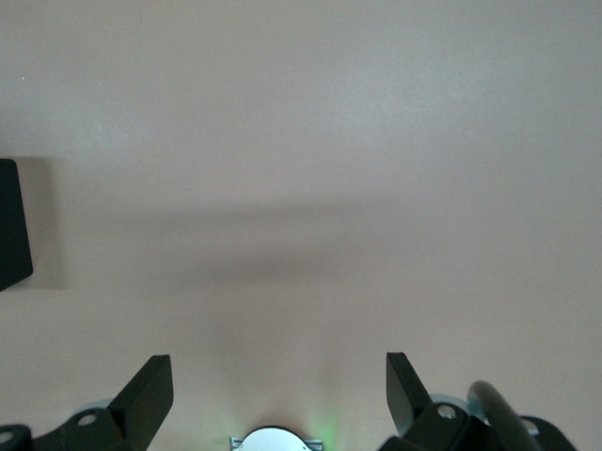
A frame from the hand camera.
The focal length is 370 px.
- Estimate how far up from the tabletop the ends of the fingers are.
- The tips are 46.6 cm up.
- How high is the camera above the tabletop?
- The camera is at 61.1 cm.
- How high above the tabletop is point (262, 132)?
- It's 0.0 cm up.
